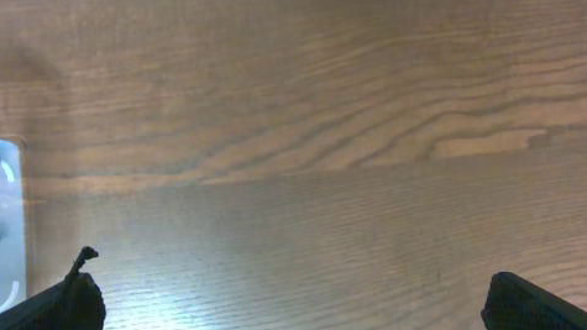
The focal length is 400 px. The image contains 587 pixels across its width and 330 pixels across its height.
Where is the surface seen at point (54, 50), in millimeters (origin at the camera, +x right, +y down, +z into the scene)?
(-225, -108, 372)

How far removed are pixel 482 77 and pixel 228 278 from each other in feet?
1.04

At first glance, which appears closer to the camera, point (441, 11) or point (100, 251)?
point (100, 251)

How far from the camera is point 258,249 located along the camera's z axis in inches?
14.82

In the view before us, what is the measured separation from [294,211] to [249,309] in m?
0.10

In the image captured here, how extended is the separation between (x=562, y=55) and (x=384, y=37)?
185 millimetres

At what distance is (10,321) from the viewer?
0.225 feet

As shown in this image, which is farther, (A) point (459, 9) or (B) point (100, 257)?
(A) point (459, 9)

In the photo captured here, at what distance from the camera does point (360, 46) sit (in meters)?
0.39

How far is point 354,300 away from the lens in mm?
380

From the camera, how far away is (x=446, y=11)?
399 mm

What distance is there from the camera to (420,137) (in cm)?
39.1

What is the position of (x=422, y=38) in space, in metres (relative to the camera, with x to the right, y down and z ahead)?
(0.127, -0.125, 0.396)

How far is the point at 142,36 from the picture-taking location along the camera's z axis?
0.38 meters

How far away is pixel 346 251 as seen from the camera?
15.03 inches

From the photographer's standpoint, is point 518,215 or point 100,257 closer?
point 100,257

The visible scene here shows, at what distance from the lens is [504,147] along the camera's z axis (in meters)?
0.40

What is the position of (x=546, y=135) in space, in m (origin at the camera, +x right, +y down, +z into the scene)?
(0.254, -0.030, 0.401)

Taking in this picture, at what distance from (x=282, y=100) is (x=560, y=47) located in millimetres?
290

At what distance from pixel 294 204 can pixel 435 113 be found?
165 mm

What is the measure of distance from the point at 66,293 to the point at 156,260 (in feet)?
1.00
